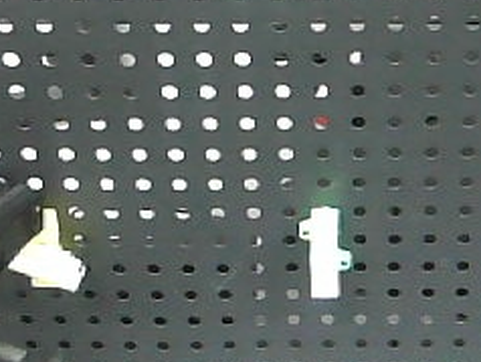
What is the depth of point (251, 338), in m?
0.48
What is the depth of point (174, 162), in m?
0.43
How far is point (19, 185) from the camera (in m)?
0.44
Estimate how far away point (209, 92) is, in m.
0.42
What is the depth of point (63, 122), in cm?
42.5
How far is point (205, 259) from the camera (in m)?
0.46
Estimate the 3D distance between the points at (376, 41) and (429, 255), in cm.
11.2
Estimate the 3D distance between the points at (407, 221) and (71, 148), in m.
0.15
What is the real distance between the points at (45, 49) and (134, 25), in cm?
3.9
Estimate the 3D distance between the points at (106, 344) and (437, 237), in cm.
17.2
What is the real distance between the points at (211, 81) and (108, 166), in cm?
6.5
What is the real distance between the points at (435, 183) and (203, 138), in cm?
10.3
